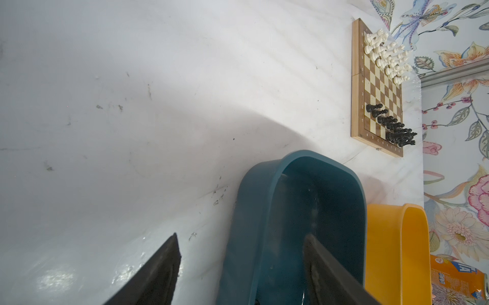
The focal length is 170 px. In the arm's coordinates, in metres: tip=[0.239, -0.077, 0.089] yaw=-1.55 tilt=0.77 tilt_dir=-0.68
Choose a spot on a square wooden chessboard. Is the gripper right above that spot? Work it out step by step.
Square wooden chessboard: at (356, 79)
Going straight down, the gripper lands at: (194, 212)
Offset right in the picture ≈ 0.316 m
Offset up in the picture ≈ 0.201 m
Picture right, in the arm's axes = (cos(yaw), sin(yaw)) = (cos(-1.55), sin(-1.55)) = (0.021, -1.000)
Picture up, in the arm's axes = (-sin(yaw), cos(yaw)) = (1.000, 0.021)
Move = offset right · picture right + offset up · picture up = 0.316 · (0.021, -1.000) + 0.201 · (1.000, 0.021) = (0.208, -0.312) m
Target = tip + move = (0.239, -0.077) + (0.208, -0.312) = (0.447, -0.389) m
Length of the move = √(0.208² + (-0.312)²) = 0.375 m
Lined up (within 0.02 m)? 0.375 ≥ 0.02, so no
